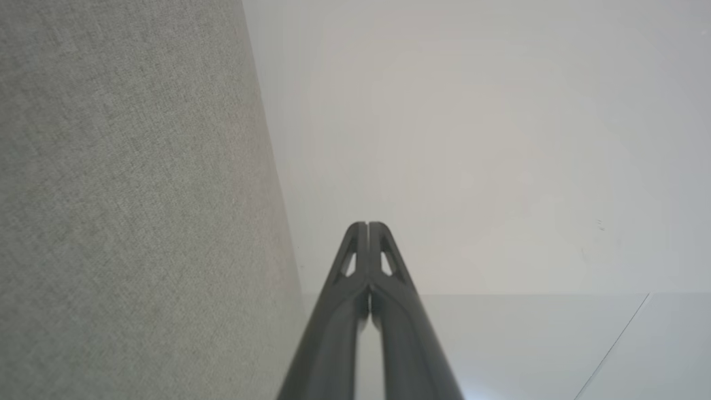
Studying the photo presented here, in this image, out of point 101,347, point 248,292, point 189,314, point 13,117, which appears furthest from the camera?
point 248,292

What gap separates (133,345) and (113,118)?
12.3 centimetres

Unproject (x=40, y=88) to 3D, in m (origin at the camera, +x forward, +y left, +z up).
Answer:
(0.132, 0.126, 0.045)

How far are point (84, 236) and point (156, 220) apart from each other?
0.046m

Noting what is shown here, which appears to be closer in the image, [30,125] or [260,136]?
[30,125]

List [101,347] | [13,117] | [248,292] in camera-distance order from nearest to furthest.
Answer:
[13,117] < [101,347] < [248,292]

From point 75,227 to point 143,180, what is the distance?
4.5 centimetres

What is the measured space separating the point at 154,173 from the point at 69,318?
0.082 meters

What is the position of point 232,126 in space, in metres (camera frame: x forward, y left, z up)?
(0.297, 0.109, 0.065)

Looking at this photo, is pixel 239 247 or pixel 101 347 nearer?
pixel 101 347

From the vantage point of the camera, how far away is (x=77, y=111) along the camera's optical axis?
14.8 centimetres

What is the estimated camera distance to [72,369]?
158 millimetres

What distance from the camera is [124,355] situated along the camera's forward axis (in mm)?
186

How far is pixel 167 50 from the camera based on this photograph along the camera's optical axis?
8.01 inches

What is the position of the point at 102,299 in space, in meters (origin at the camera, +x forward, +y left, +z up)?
(0.170, 0.124, -0.049)

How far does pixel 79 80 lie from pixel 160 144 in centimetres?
5.9

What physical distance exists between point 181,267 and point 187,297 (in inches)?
0.93

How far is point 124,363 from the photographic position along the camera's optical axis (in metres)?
0.187

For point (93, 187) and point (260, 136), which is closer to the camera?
point (93, 187)

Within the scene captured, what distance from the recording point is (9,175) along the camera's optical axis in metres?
0.125

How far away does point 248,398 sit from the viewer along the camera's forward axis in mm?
343

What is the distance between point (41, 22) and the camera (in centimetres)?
12.8

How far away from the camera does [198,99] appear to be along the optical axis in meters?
0.240
